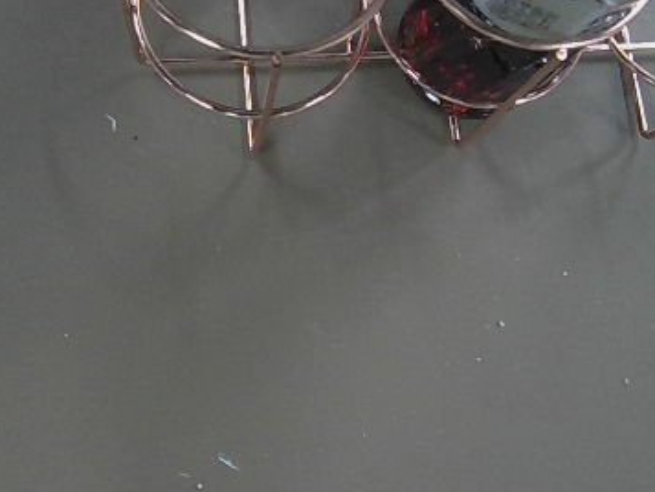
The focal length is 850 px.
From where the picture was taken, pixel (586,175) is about 15.0 in away.
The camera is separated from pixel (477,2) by 10.5 in.
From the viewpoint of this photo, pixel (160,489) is 13.2 in away.
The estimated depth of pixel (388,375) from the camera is 13.9 in.
